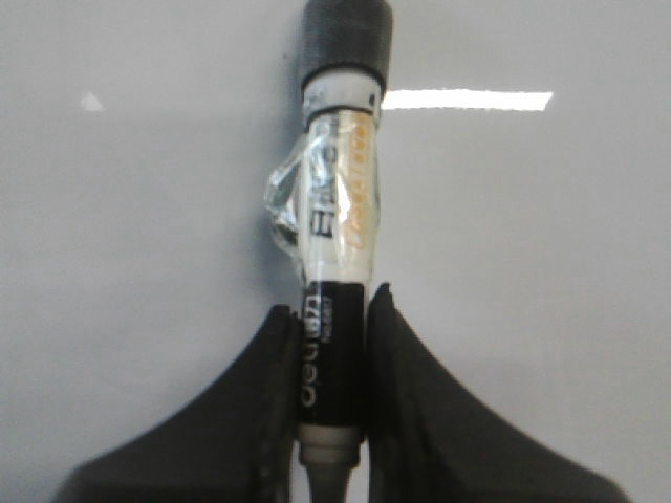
**For this image, determine the depth of the spot at pixel 56,362. Answer in a sentence.**
It's roughly 6.1 inches from the lens.

**Could you figure out which of the spot at pixel 201,261 and the spot at pixel 160,441 is farther away? Answer in a sentence.**
The spot at pixel 201,261 is further.

**Please report the distance between the lens and the spot at pixel 157,109. Tell me briefly.**
Somewhere near 5.7 inches.

